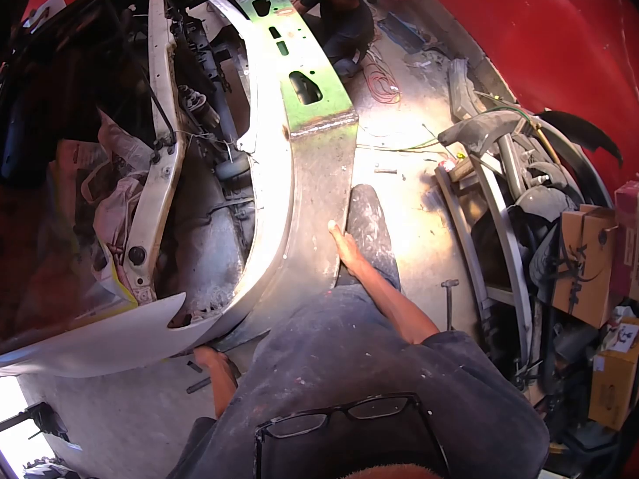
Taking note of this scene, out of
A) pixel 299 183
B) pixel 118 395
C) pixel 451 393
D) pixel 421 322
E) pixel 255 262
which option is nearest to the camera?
pixel 451 393

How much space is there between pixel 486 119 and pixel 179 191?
110.7 centimetres

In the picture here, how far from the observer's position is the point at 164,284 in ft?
1.980

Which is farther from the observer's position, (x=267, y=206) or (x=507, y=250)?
(x=507, y=250)

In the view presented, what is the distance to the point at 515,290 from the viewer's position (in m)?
0.970

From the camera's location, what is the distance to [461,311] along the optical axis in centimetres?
152.0

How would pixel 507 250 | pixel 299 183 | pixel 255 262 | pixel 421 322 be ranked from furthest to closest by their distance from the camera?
pixel 507 250 > pixel 299 183 > pixel 255 262 > pixel 421 322

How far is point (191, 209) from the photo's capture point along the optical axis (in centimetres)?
62.7

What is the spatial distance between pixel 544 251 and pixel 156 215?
135.0 cm

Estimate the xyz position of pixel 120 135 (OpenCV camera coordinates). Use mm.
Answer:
(-487, -266, 499)

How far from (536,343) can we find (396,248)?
99.6cm

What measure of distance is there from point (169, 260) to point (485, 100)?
2209 millimetres

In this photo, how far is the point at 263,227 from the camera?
63.5 cm

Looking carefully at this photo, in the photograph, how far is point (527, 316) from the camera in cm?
92.3

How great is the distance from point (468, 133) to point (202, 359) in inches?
46.55

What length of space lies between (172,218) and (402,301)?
0.602 metres

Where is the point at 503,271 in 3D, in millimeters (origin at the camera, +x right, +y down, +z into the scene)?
(1240, 203, 1490)

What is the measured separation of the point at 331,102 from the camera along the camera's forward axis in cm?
70.4

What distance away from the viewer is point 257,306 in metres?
0.669

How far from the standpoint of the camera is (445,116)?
5.203 ft

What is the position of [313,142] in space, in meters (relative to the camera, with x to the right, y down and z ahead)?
(-0.012, -0.264, 0.698)

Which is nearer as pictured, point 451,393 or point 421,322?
point 451,393

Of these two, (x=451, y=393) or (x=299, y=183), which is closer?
(x=451, y=393)
